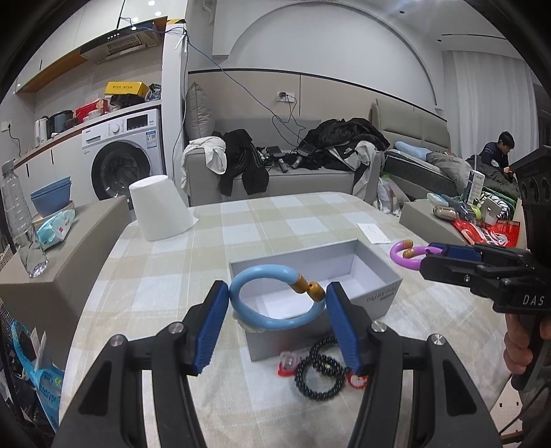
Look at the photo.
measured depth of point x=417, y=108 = 1.982 m
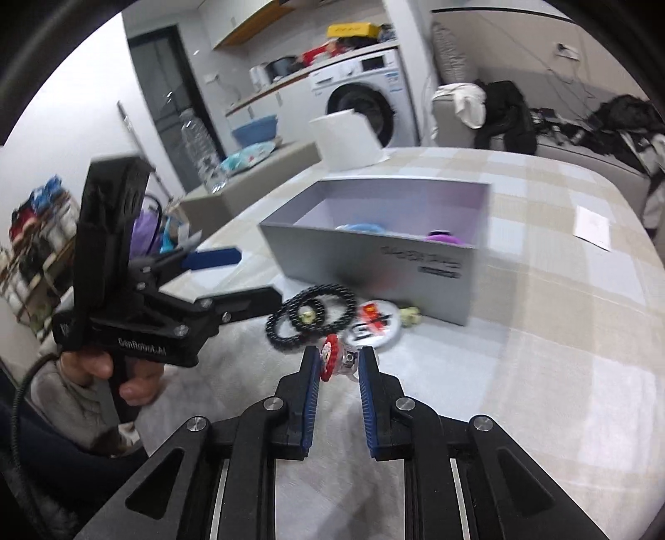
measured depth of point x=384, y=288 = 0.179 m
